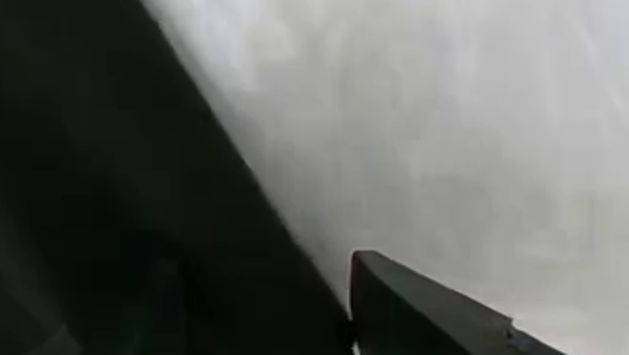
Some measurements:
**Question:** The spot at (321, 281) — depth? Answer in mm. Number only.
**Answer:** 121

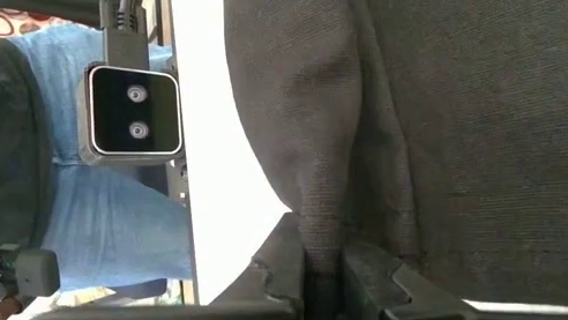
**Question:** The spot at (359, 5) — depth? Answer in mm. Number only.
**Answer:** 113

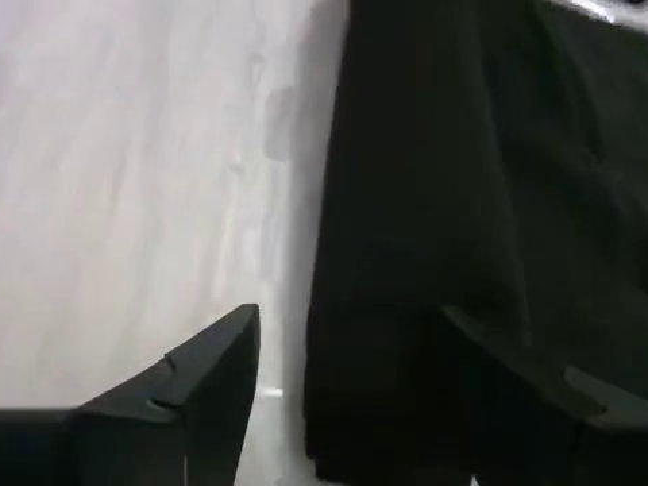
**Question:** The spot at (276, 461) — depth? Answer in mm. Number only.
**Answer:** 118

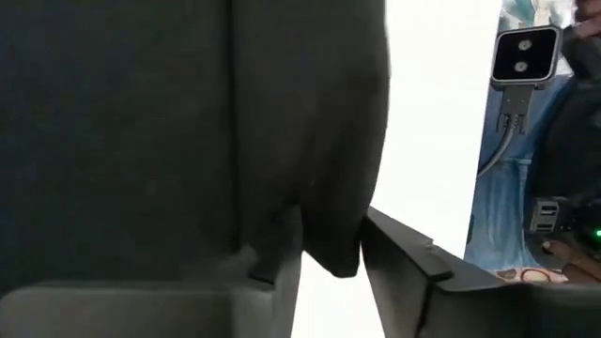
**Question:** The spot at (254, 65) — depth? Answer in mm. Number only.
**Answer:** 104

